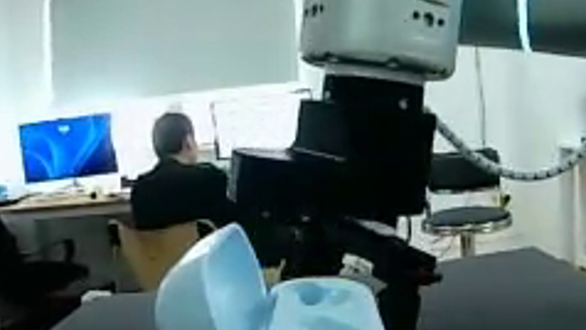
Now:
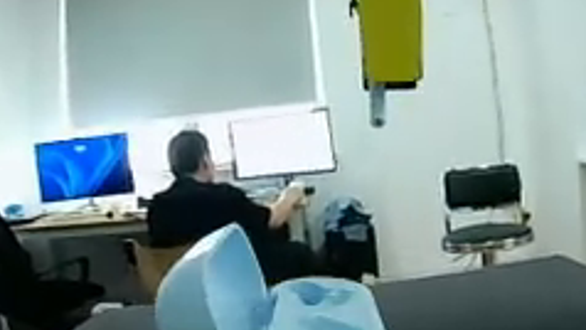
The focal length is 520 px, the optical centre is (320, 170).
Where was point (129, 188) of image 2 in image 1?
[112, 167]
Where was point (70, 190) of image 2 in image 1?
[53, 171]
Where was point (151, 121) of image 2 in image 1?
[134, 101]
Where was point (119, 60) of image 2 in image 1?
[102, 39]
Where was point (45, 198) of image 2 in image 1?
[29, 178]
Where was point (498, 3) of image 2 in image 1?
out of view
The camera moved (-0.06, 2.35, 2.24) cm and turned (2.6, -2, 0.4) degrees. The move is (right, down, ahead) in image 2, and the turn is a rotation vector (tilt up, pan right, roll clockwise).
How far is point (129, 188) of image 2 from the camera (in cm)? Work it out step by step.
Same point in image 1: (112, 167)
Lens distortion: too large to triangulate
Estimated depth ≈ 279.0 cm
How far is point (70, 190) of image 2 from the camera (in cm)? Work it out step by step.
Same point in image 1: (53, 171)
Lens distortion: too large to triangulate
Estimated depth ≈ 275.4 cm
